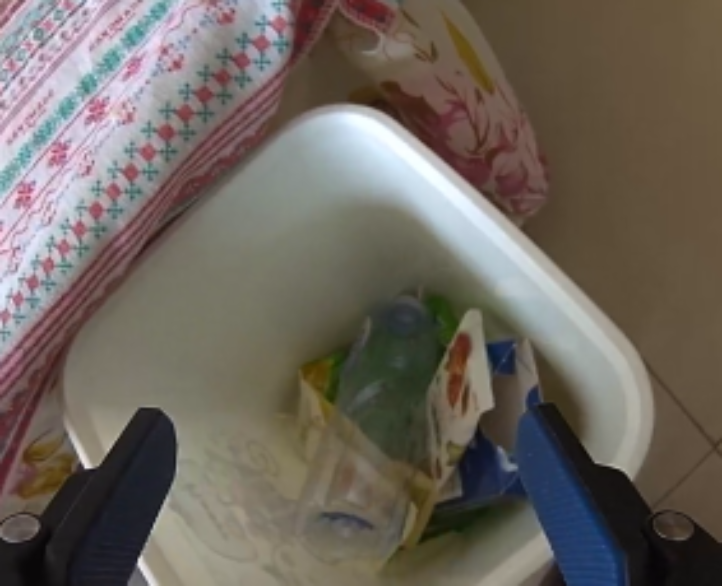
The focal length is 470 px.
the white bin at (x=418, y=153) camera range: 0.228 m.
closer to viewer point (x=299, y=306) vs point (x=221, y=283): Point (x=221, y=283).
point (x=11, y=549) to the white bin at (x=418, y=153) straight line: 0.208 m.
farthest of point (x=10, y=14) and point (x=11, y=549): Point (x=10, y=14).
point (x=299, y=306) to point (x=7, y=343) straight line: 0.201 m.
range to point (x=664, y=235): 0.436 m.
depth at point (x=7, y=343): 0.204 m.
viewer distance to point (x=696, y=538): 0.069 m.
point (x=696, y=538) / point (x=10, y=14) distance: 0.443 m.
